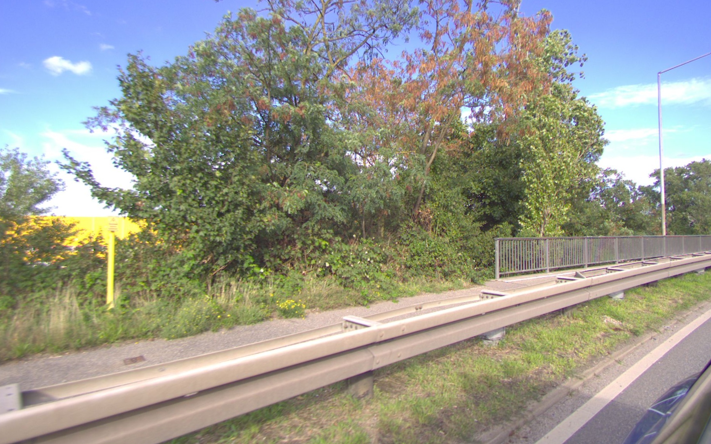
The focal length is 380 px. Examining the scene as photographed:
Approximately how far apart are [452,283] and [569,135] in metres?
7.37

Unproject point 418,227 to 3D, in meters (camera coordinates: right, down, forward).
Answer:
(1.67, 0.15, 10.03)

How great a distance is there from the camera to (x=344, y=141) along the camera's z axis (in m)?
7.57

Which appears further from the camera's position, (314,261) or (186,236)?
(314,261)

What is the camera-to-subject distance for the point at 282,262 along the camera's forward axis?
8064 mm

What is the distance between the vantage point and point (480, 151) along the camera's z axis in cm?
1687

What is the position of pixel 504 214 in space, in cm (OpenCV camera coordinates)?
(691, -31, 1761)

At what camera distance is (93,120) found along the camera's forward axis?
23.7ft

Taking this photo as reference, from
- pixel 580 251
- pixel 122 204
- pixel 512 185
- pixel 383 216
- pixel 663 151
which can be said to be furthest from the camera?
pixel 663 151

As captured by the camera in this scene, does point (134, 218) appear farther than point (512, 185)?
No

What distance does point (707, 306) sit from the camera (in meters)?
6.79

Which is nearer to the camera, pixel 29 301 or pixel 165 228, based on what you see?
pixel 29 301

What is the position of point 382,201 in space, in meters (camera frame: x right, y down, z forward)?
(0.63, -0.45, 8.66)

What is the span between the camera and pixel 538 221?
12117mm

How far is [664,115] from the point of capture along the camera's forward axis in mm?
17672

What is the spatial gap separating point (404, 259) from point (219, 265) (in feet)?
14.3

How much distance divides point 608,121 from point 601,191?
807 cm

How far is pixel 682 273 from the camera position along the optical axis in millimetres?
8990

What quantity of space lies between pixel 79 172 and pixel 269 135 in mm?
3661

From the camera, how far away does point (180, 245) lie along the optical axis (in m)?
6.34

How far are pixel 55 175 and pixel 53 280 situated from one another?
13392 millimetres

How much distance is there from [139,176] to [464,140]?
13851 millimetres

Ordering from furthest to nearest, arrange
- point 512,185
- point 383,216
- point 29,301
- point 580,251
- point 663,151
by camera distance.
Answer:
point 663,151, point 512,185, point 580,251, point 383,216, point 29,301
